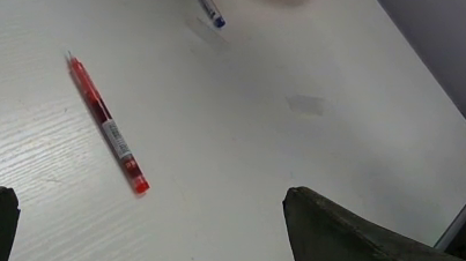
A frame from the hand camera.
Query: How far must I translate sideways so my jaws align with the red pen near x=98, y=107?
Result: It comes to 0.045 m left.
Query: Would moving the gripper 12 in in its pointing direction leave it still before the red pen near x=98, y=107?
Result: no
